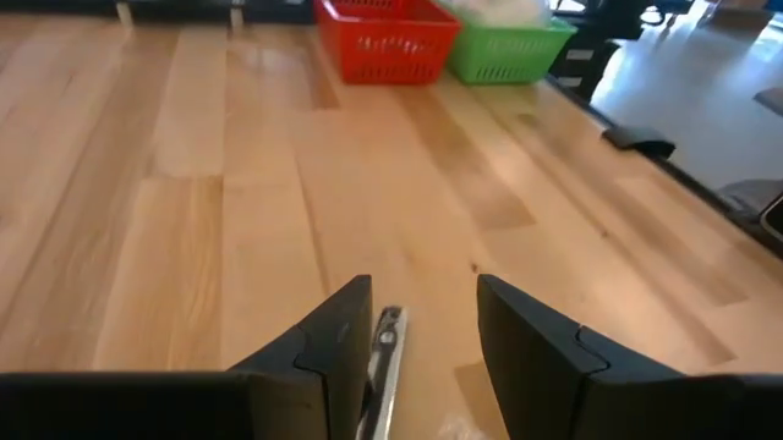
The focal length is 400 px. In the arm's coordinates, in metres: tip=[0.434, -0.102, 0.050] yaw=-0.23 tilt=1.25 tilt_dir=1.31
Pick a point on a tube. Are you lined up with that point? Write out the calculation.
Tube: pixel (384, 355)
Where the gripper would land if lowered straight down: (404, 401)
Gap right in the picture ≈ -0.009 m
Gap up in the picture ≈ 0.014 m
Picture right, in the arm's axes = (cos(yaw), sin(yaw)) = (cos(-0.23), sin(-0.23)) = (0.974, -0.228)
Picture up, in the arm's axes = (-sin(yaw), cos(yaw)) = (0.228, 0.974)
Move = gap right * picture right + gap up * picture up = -0.009 * (0.974, -0.228) + 0.014 * (0.228, 0.974) = (-0.006, 0.016) m
Goal = tip + move = (0.434, -0.102) + (-0.006, 0.016) = (0.428, -0.086) m
Length of the move = sqrt((-0.006)^2 + 0.016^2) = 0.017 m
Lined up (within 0.02 m)? 0.017 < 0.02, so yes
